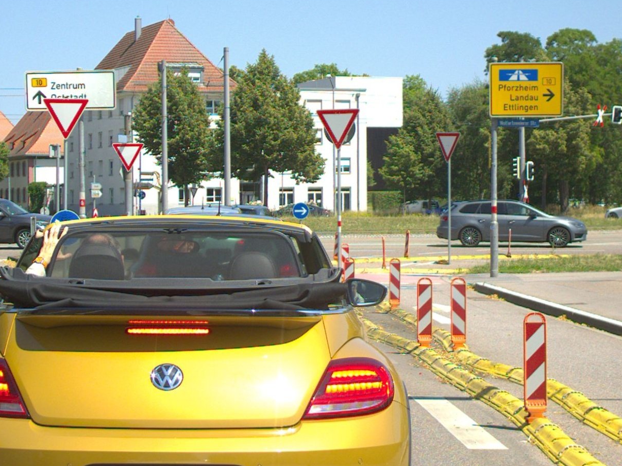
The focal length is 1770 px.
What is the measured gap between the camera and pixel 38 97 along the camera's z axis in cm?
3520

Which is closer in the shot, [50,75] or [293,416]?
[293,416]

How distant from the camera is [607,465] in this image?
32.4ft

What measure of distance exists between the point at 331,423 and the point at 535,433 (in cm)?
593

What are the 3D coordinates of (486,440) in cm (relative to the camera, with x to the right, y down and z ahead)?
(113, 133, 1143)

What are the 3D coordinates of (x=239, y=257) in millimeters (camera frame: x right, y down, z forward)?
(-294, 101, 7284)

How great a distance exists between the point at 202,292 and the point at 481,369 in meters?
9.44

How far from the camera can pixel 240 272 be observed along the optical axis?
733 cm

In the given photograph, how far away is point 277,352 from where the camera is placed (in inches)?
242

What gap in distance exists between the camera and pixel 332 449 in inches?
233

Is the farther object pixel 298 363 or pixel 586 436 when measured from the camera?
pixel 586 436

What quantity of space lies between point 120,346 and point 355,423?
858 millimetres

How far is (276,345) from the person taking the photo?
6.17 metres

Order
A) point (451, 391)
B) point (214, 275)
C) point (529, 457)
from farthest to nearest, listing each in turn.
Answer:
point (451, 391)
point (529, 457)
point (214, 275)

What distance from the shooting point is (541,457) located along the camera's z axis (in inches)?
420

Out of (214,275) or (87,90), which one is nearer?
(214,275)

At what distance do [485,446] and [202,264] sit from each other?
433 cm

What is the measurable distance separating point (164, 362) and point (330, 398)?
58 cm

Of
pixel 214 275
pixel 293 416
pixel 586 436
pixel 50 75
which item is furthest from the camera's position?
pixel 50 75

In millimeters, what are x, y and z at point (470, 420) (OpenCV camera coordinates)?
(1118, 1308, 12436)

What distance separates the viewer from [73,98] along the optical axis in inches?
1408

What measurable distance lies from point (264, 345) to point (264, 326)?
0.23 ft

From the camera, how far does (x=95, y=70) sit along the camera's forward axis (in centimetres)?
3597
